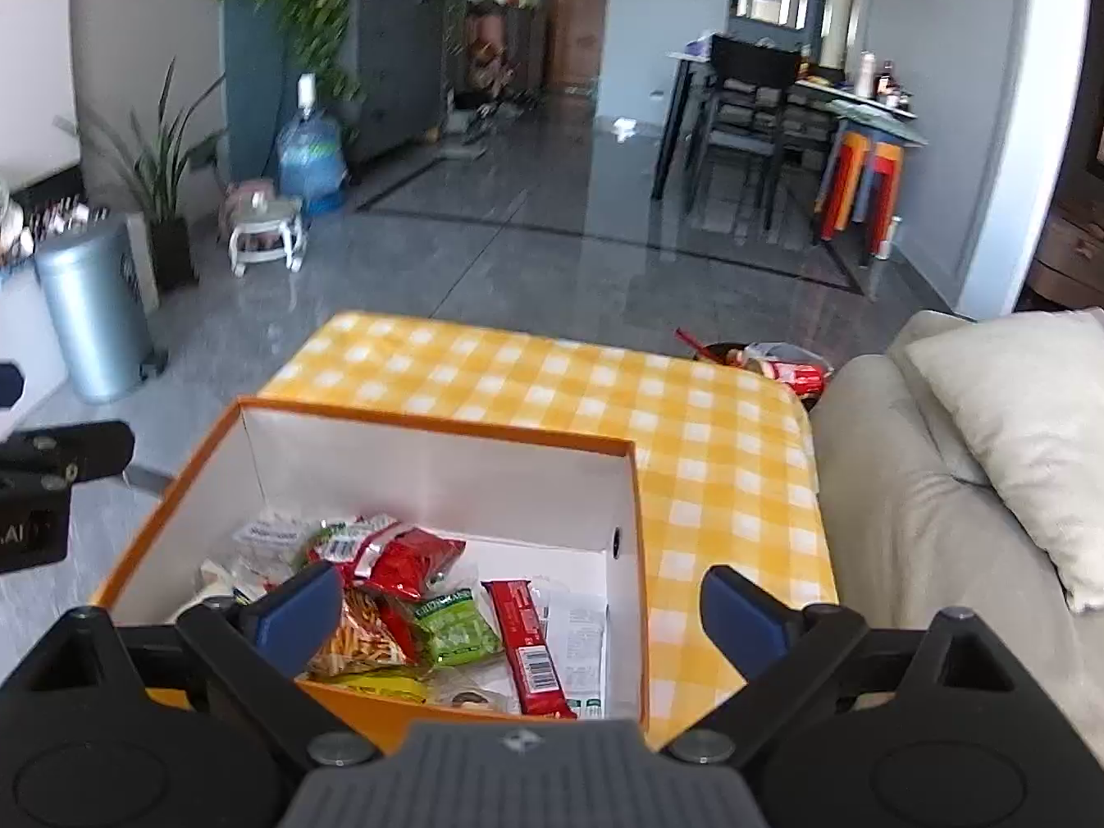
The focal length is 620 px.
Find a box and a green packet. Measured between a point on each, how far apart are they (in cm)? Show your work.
Box: at (539, 503), depth: about 45.4 cm
Green packet: at (457, 633), depth: about 37.8 cm
Offset across the image: about 9.3 cm
Depth offset = 45.4 - 37.8 = 7.6 cm
Straight-line distance = sqrt(offset across the image^2 + depth offset^2) = sqrt(9.3^2 + 7.6^2) = 12.0 cm
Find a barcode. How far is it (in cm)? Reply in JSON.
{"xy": [539, 674], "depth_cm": 35.9}
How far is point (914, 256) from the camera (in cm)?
223.2
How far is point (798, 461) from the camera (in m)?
0.593
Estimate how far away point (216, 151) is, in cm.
203.1
